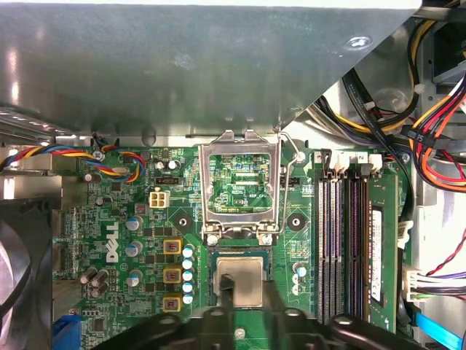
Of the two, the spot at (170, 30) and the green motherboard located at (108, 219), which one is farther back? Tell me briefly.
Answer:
My answer is the green motherboard located at (108, 219).
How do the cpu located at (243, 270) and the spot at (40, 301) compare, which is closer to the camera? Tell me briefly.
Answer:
The spot at (40, 301) is closer to the camera.
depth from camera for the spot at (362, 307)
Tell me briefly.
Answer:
Somewhere near 18.9 centimeters.
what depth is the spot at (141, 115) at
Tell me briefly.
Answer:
14.1 centimeters from the camera.
